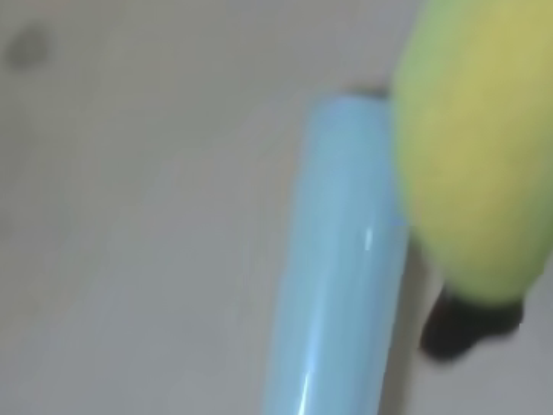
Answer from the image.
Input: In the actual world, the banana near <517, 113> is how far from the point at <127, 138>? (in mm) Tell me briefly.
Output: approx 226 mm
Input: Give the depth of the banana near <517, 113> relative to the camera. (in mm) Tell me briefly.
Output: 233 mm from the camera.
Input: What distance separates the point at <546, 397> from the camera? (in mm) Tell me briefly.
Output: About 387 mm from the camera.
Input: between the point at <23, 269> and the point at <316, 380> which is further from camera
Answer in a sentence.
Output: The point at <23, 269> is farther.
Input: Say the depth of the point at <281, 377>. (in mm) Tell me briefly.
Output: 361 mm.
